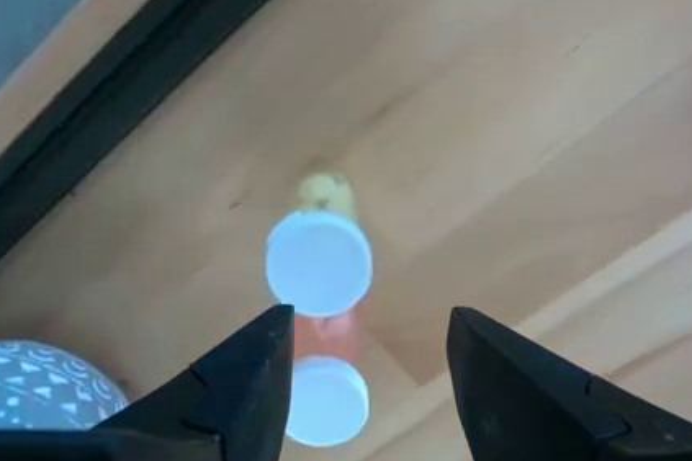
Please report the left/right offset of the pink-red bottle at pixel (321, 386) from the gripper. In cm, please. Approximately 1.1cm left.
To reach the yellowish bottle at pixel (319, 255), how far do I go left or right, up or down, forward or back, in cm? To get to the yellowish bottle at pixel (319, 255): 1.1cm left, 0.9cm up and 2.0cm forward.
Determine if the end effector, advanced 4cm along its pointing direction, would still be short of the pink-red bottle at pixel (321, 386). Write 1 for yes and 0 for no. 0
In this camera frame, is the pink-red bottle at pixel (321, 386) above or below where the gripper is pointing, i.e. should it move up or down? It has to go down to point at the pink-red bottle at pixel (321, 386).
